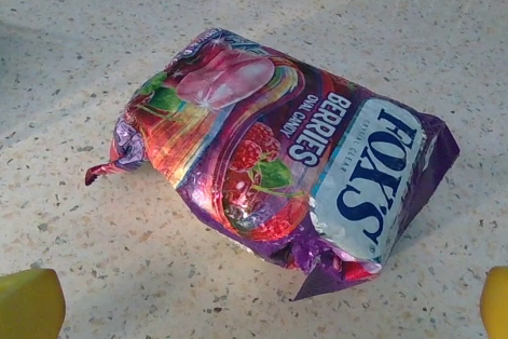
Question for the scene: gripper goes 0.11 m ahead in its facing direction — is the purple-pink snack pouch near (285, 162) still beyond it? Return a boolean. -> false
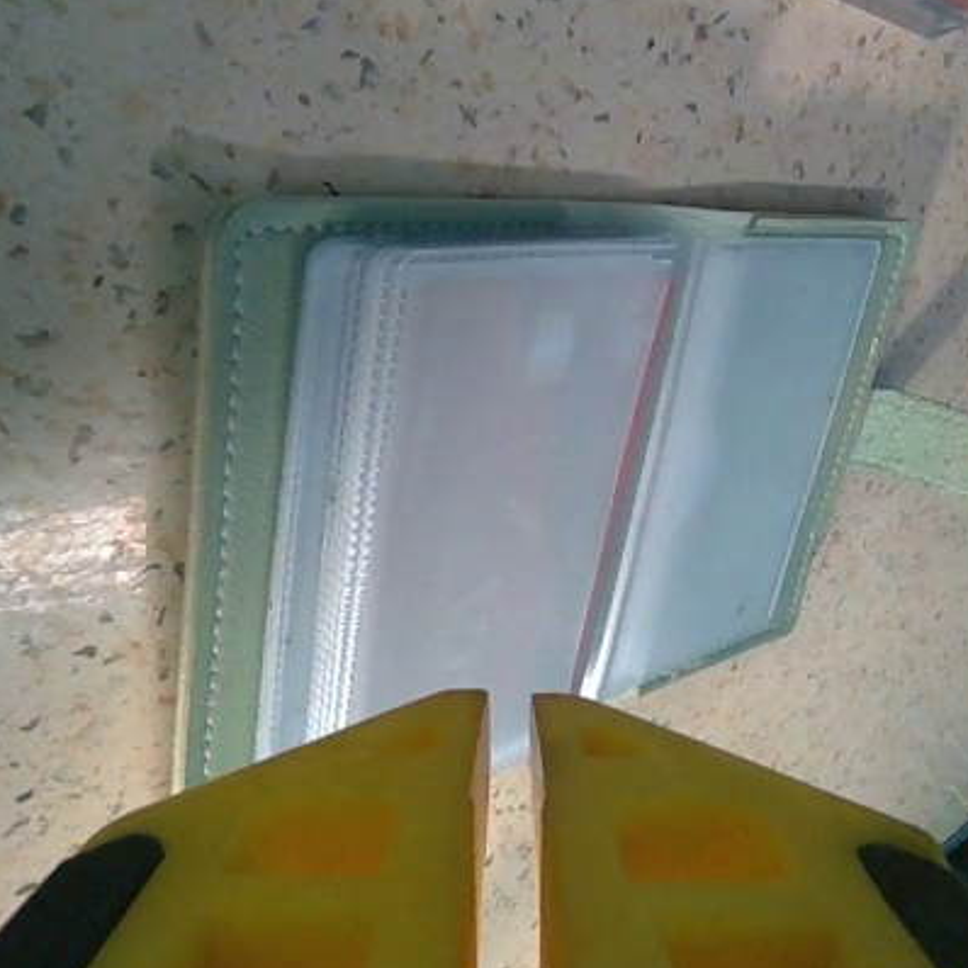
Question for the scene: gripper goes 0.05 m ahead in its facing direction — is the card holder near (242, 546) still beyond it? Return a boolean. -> false
